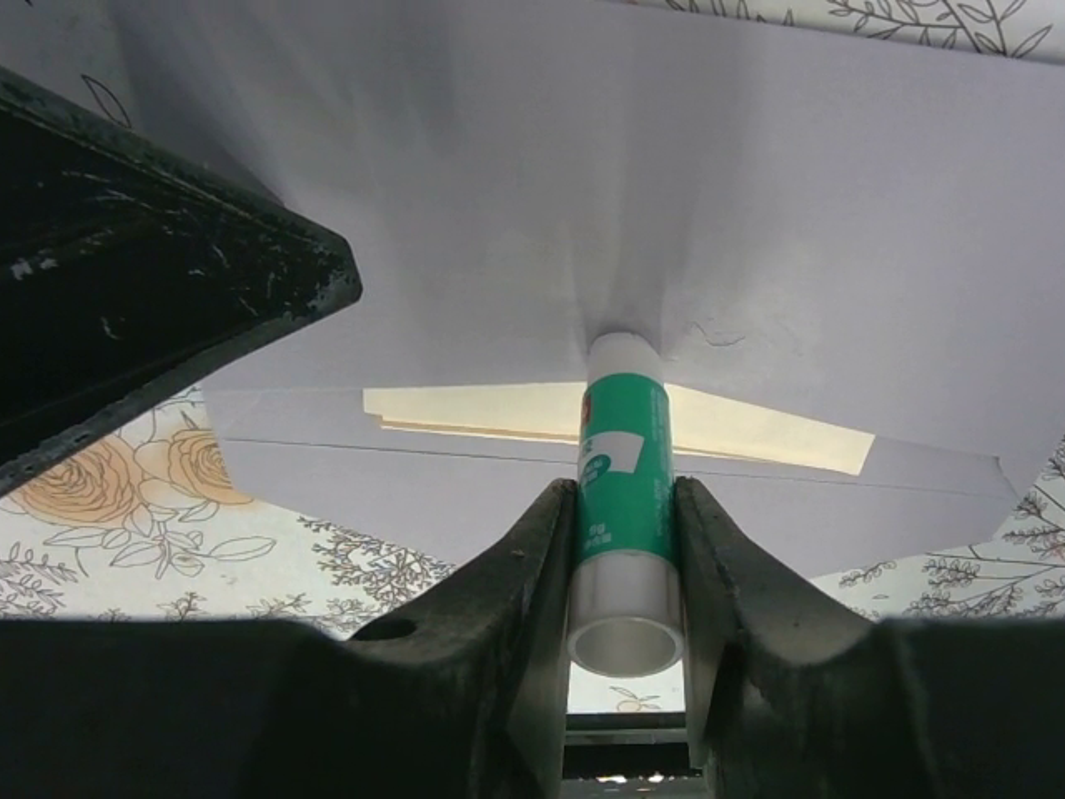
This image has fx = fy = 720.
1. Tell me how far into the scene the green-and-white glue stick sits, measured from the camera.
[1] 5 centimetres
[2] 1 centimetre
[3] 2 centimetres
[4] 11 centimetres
4
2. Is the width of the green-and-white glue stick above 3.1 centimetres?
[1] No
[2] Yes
1
